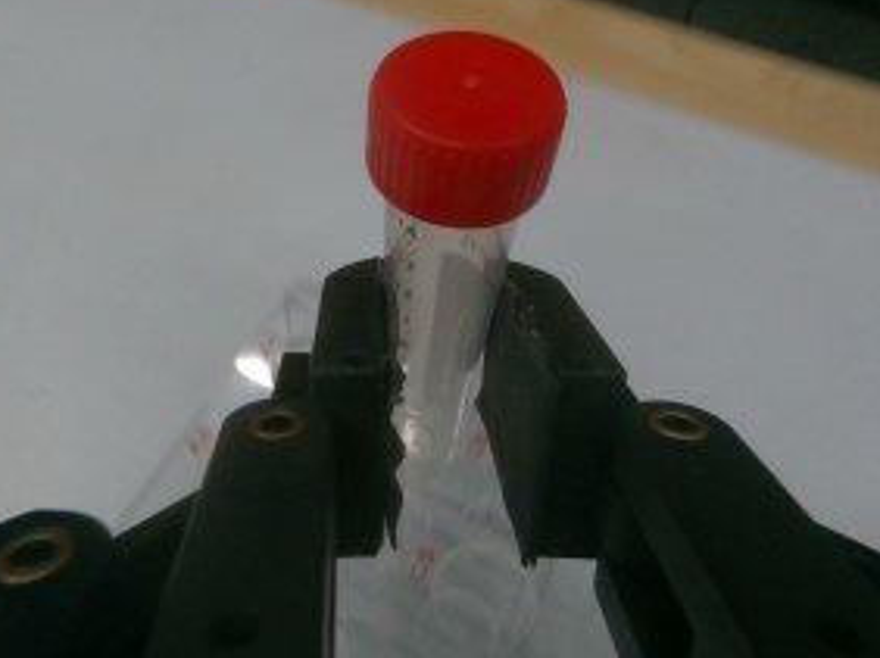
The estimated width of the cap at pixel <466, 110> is 1.8 cm.
